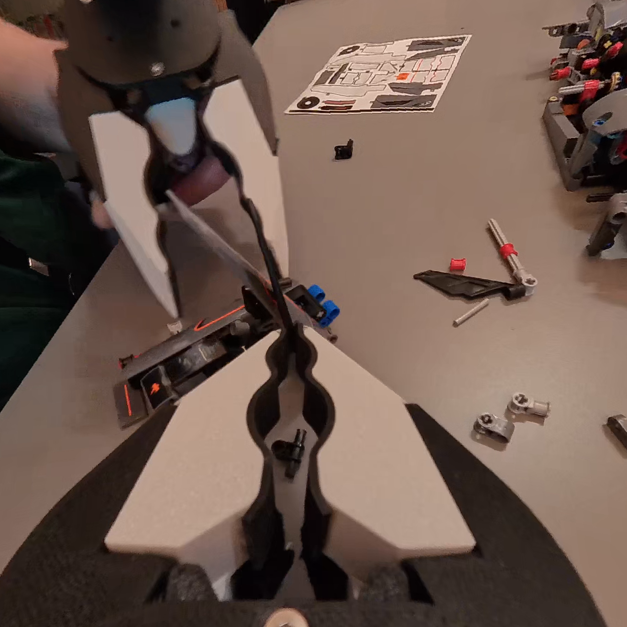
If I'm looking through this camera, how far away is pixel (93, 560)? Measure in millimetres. 54
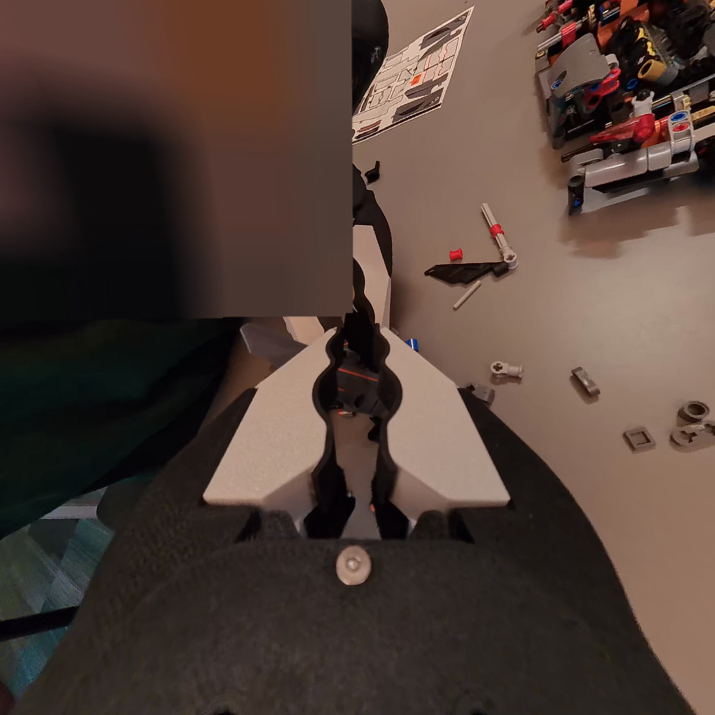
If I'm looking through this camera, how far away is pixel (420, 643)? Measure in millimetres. 41
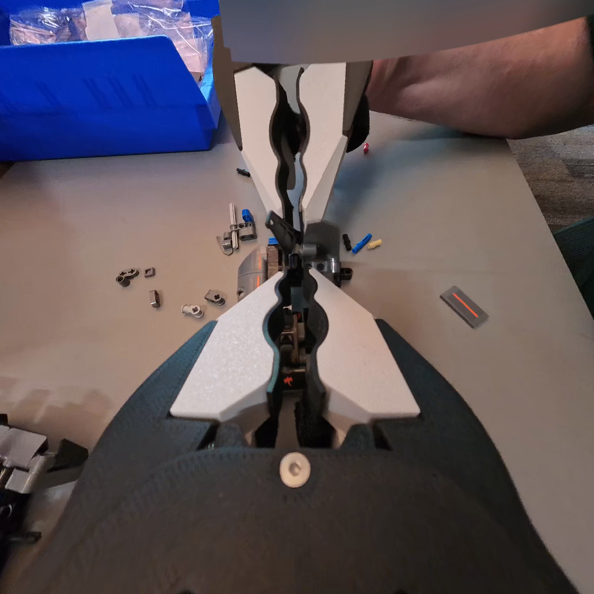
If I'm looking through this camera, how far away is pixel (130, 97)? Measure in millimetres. 242
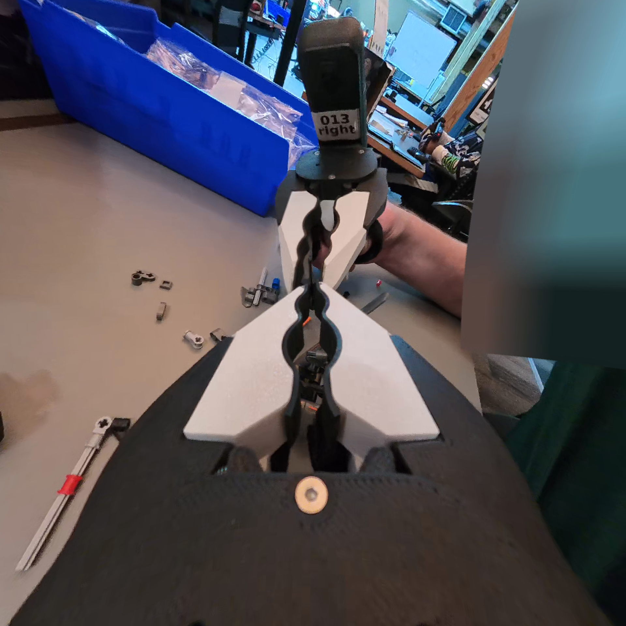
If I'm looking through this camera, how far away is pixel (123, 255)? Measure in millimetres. 230
